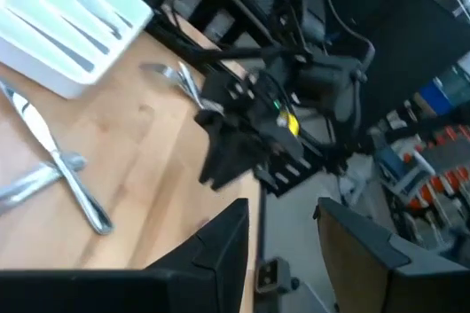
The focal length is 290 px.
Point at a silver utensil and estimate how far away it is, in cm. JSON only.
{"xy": [98, 220], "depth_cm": 32.1}
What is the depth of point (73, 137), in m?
0.361
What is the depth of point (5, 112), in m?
0.322
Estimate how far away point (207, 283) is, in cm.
6.1
